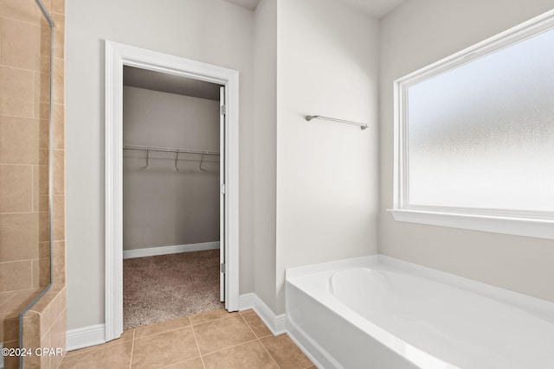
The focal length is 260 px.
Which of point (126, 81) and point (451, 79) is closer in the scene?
point (451, 79)

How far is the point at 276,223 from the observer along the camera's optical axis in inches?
72.3

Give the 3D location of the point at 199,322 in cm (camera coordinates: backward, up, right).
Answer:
(-194, -104, -58)

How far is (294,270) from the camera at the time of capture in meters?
1.90

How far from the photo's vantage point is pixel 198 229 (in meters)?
4.13

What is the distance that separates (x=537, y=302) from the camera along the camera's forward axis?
4.55ft

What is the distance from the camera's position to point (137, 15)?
1822 millimetres

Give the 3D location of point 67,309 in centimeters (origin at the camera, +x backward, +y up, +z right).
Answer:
(-162, -79, -132)

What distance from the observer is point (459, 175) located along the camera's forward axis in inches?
72.0

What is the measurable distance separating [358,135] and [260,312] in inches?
65.7

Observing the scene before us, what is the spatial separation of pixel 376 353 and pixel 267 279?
97 centimetres

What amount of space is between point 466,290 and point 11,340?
2449mm

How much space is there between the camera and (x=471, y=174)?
176 centimetres

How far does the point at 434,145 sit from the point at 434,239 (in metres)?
0.72

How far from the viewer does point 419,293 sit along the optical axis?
1785mm

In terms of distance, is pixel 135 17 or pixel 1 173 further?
pixel 135 17

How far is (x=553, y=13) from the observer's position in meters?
1.36

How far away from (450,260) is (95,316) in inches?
95.0

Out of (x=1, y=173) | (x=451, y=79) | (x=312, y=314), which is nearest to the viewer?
(x=1, y=173)

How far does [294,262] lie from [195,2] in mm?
2148

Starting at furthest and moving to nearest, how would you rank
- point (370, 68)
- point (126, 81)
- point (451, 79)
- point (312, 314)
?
1. point (126, 81)
2. point (370, 68)
3. point (451, 79)
4. point (312, 314)

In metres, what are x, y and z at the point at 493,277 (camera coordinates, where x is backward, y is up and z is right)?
(-1.56, -0.57, 1.31)

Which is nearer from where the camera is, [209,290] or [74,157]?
[74,157]
